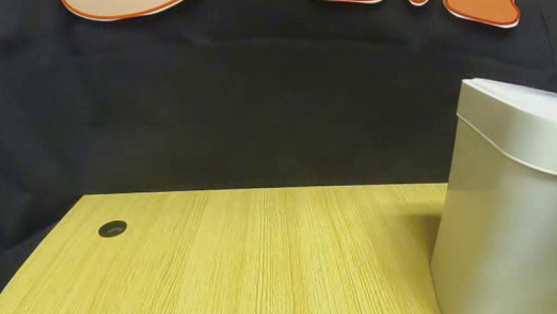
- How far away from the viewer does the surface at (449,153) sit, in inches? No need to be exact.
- 23 in.
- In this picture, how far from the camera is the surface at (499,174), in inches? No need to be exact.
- 9 in.
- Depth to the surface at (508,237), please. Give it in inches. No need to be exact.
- 9 in.
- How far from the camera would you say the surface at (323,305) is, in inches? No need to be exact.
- 14 in.
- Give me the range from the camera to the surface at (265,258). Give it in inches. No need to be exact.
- 17 in.
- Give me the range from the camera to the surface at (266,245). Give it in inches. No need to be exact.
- 18 in.
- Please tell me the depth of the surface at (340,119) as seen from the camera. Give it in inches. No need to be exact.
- 21 in.
